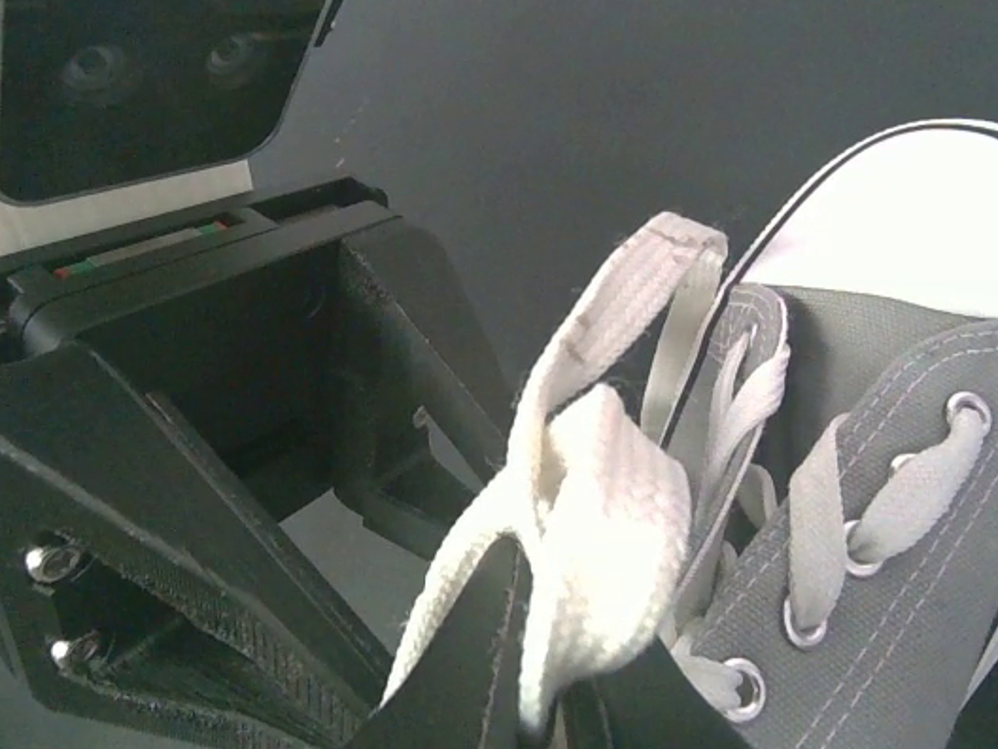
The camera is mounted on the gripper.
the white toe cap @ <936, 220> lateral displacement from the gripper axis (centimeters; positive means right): +8.3
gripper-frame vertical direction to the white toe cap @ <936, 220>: up
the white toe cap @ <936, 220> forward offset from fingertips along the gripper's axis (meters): 0.079
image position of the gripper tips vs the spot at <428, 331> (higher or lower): lower
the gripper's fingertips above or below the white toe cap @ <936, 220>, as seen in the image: below
